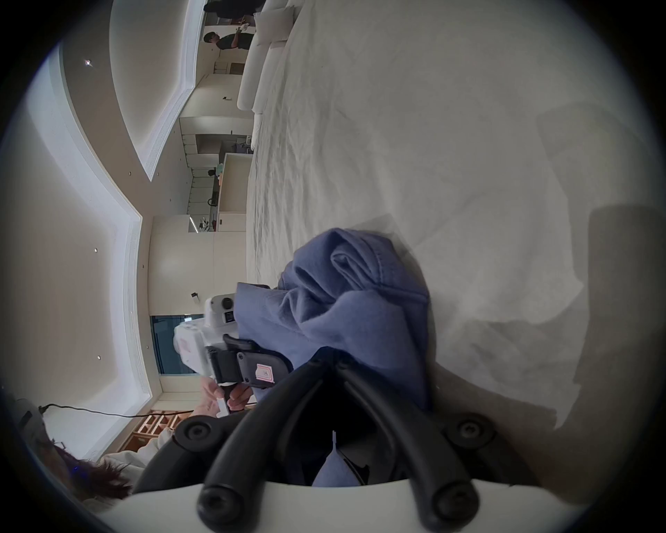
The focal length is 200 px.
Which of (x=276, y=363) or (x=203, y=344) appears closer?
(x=276, y=363)

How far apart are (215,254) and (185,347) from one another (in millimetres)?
3687

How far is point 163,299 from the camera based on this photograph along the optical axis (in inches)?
104.94

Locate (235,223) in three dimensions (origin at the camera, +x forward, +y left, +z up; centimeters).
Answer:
(358.4, 194.2, 86.3)

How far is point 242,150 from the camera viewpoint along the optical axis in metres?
4.39

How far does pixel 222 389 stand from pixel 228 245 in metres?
3.76

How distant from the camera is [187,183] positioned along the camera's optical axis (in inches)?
191.77

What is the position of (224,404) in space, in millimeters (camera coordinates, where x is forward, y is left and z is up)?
(219, 161, -206)

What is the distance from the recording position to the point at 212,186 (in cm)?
577.1

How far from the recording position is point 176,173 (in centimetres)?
377.3

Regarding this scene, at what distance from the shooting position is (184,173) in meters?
4.40

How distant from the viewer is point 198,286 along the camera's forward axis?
3041mm

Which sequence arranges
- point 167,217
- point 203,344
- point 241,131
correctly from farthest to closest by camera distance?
point 241,131 > point 167,217 > point 203,344

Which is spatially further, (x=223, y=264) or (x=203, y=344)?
(x=223, y=264)

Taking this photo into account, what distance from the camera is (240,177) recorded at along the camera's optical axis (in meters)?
3.96

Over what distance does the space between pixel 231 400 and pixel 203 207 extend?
7116 millimetres

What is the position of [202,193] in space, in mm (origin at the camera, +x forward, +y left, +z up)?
(5587, 4510, 2530)

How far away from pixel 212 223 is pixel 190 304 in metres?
1.65

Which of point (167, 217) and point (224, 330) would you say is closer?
point (224, 330)

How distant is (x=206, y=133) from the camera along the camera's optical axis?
12.318 feet

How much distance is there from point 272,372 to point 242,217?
4.09m

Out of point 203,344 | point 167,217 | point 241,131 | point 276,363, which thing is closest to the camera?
point 276,363

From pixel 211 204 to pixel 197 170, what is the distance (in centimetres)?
140.7
